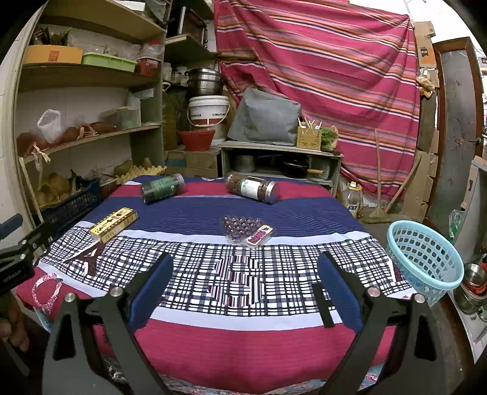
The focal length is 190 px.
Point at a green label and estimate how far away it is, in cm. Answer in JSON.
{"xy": [163, 187], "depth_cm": 48.7}
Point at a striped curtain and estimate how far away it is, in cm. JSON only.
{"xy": [320, 76], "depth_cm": 114.4}
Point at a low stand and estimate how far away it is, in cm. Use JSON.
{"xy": [280, 158], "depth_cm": 121.6}
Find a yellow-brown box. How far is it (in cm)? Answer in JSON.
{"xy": [113, 224], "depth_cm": 33.2}
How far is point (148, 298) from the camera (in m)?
0.072
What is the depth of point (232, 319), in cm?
19.1
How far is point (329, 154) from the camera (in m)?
1.002
